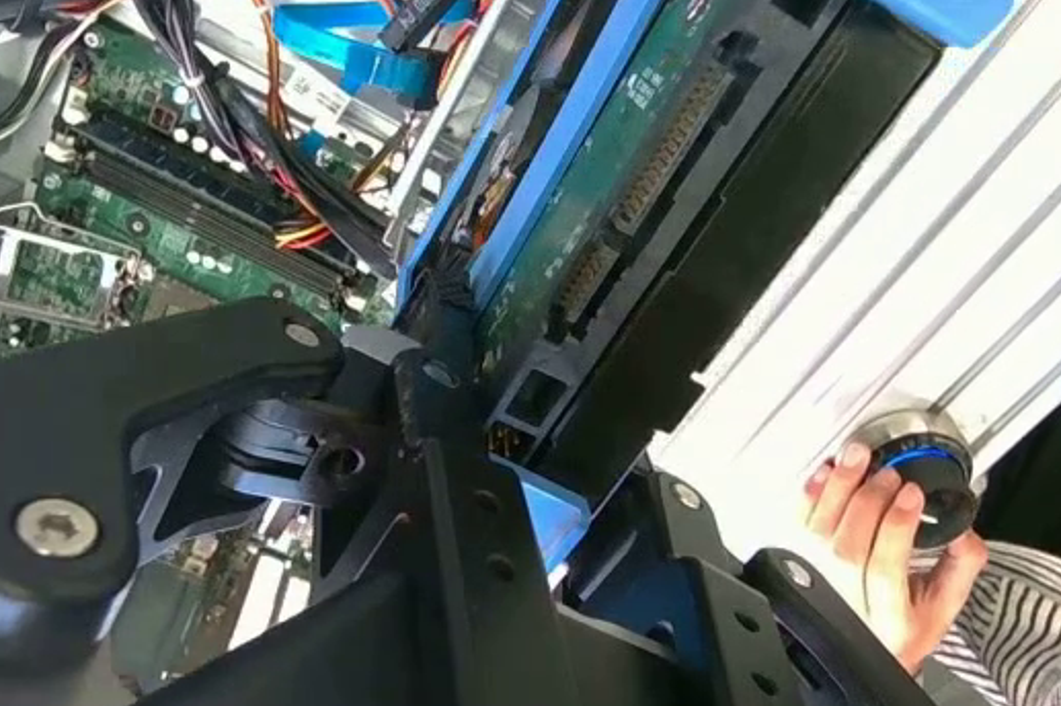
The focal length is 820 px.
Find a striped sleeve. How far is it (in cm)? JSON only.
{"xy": [1039, 678], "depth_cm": 65.8}
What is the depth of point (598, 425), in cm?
11.7
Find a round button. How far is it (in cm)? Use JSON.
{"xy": [926, 466], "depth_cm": 44.0}
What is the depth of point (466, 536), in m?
0.08
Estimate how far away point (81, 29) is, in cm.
34.3
